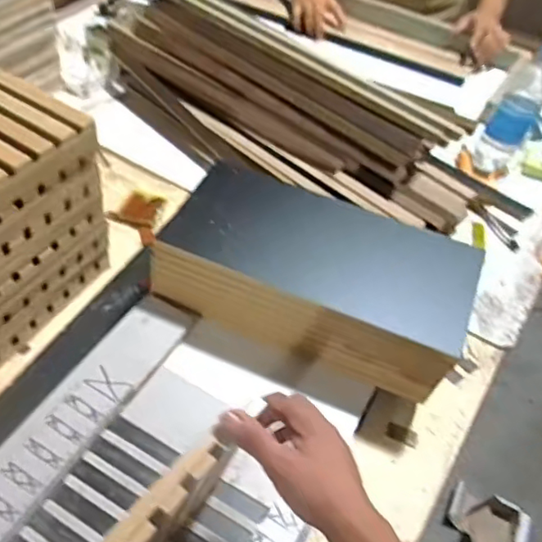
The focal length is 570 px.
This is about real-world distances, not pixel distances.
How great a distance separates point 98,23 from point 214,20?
225 millimetres

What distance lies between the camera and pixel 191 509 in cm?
53.0

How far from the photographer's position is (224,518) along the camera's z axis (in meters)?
0.54

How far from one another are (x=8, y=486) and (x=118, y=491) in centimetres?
10.5

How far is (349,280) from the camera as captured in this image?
69.9 cm

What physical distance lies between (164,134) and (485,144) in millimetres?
542

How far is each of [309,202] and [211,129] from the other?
34.8 centimetres

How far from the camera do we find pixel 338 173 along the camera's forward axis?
91.4cm

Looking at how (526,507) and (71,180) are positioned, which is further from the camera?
(526,507)

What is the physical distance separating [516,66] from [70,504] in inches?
45.53

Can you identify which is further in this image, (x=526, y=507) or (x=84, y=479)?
(x=526, y=507)

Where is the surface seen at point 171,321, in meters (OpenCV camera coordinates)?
(-0.123, 0.062, 0.688)

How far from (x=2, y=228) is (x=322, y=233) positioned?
1.189ft

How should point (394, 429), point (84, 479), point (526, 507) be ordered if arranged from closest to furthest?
point (84, 479) < point (394, 429) < point (526, 507)

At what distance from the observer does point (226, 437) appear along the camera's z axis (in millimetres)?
400

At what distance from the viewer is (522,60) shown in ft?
4.06

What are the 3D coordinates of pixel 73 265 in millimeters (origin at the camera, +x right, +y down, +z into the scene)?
(-249, -7, 697)

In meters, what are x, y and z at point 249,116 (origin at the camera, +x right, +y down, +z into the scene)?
(-0.040, -0.249, 0.974)

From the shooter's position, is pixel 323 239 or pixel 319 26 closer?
pixel 323 239

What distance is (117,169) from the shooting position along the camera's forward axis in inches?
36.28

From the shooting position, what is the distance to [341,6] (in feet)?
4.21

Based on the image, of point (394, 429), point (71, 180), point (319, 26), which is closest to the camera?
point (71, 180)

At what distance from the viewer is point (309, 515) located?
0.38 metres
